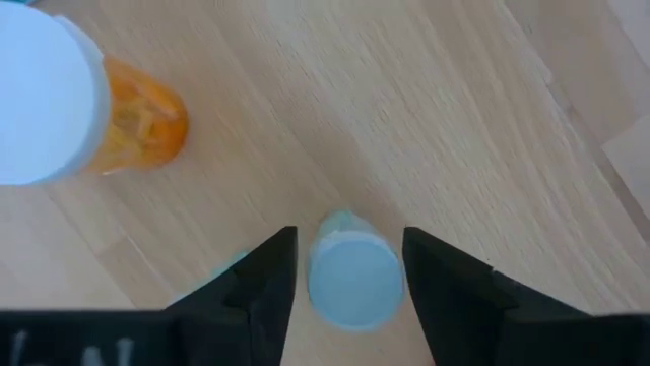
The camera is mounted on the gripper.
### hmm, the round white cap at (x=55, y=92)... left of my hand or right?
Left.

